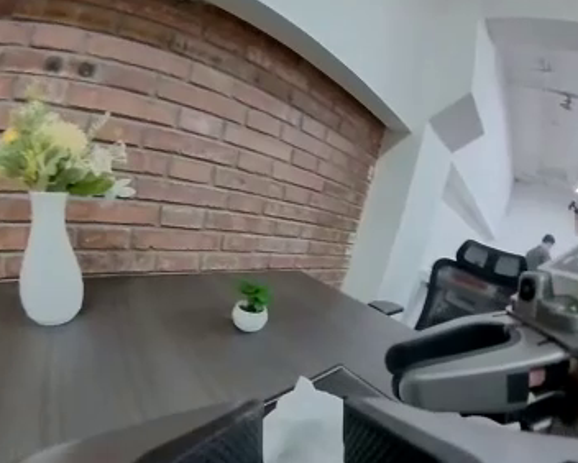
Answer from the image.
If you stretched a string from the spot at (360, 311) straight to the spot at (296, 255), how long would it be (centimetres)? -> 35.4cm
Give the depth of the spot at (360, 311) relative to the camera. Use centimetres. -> 64.7cm
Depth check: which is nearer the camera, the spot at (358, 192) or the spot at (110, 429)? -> the spot at (110, 429)
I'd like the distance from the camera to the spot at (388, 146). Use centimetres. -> 108.5cm
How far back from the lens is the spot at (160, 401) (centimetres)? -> 22.7cm
